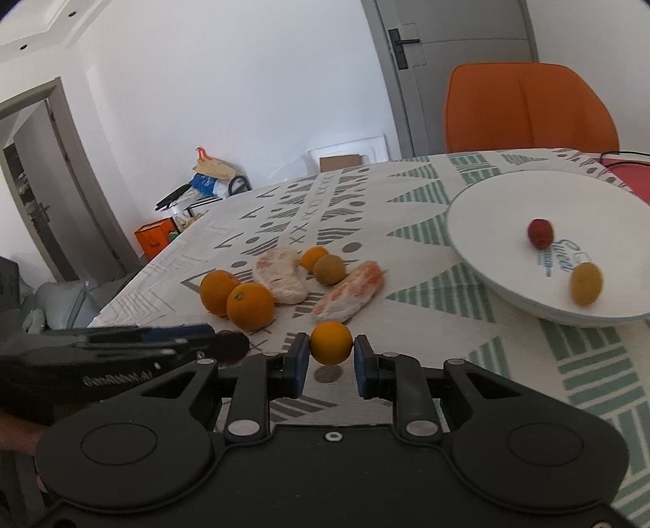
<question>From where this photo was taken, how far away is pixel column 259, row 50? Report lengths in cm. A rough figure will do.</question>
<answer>137 cm.</answer>
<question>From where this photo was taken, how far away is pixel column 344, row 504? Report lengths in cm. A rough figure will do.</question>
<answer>4 cm.</answer>
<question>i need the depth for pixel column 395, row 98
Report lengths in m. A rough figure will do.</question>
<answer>1.40 m.</answer>
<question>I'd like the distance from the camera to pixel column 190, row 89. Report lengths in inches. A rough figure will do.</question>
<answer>62 in.</answer>
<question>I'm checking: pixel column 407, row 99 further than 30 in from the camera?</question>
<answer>Yes.</answer>
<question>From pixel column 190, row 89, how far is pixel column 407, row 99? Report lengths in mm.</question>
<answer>1364 mm.</answer>
